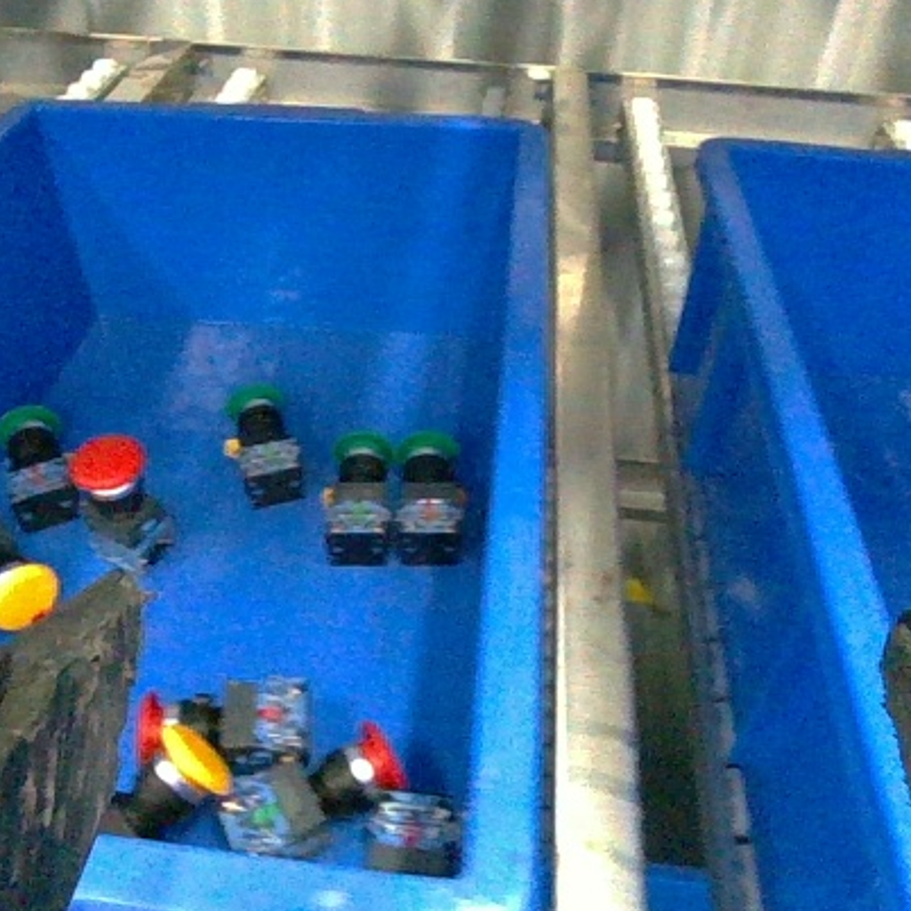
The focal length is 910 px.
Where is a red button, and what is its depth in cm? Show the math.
Pixel: (109, 463)
Edges: (69, 467), (143, 467)
Size in the image = 143 − 69 = 74 px
Physical size ≈ 4.1 cm
Depth = focal length × physical size ÷ size in the image = 910 × 4.1 ÷ 74 = 50.4 cm
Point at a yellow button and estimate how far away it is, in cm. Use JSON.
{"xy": [19, 594], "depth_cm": 47.2}
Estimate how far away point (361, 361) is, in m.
0.676
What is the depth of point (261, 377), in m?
0.662
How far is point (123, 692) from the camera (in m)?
0.094
